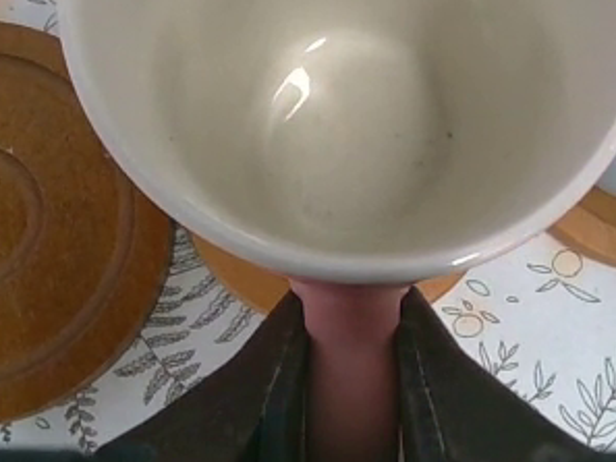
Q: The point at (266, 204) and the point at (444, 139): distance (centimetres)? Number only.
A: 3.8
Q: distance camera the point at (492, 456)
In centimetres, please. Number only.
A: 7.4
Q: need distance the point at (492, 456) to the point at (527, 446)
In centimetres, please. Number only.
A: 0.5
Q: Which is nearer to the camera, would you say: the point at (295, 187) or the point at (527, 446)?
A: point at (527, 446)
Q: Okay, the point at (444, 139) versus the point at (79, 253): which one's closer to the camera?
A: point at (444, 139)
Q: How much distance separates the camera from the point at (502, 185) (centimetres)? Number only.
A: 13.0
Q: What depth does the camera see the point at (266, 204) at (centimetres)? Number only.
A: 15.8
